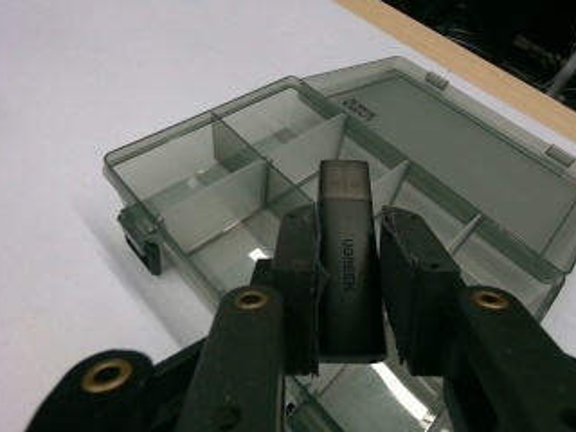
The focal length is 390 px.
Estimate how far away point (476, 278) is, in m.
0.222
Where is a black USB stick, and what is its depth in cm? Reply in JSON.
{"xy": [351, 333], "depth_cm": 8.2}
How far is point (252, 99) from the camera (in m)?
0.238
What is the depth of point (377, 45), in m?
0.381
